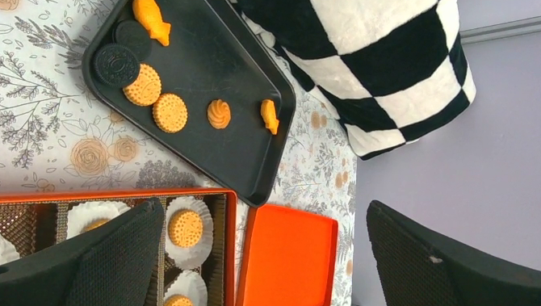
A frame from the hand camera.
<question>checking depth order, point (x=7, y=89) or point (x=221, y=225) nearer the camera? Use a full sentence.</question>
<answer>Of point (x=7, y=89) and point (x=221, y=225), the lower depth value goes to point (x=7, y=89).</answer>
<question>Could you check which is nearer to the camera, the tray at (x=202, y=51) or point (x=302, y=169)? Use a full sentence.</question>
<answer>Depth-wise, of the tray at (x=202, y=51) and point (x=302, y=169), the nearer is the tray at (x=202, y=51).</answer>
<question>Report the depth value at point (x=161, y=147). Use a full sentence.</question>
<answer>As far as I can tell, point (x=161, y=147) is 43.2 cm from the camera.</answer>
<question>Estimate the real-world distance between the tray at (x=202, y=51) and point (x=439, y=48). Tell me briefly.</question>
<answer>The tray at (x=202, y=51) and point (x=439, y=48) are 38.8 cm apart.</answer>
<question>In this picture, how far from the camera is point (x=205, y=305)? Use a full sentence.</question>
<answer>From the viewpoint of this photo, point (x=205, y=305) is 46.3 cm away.</answer>
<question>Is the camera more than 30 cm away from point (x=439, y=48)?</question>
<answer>Yes.</answer>
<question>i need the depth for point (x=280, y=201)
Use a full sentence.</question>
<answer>From where the picture was taken, point (x=280, y=201) is about 64.4 cm away.</answer>
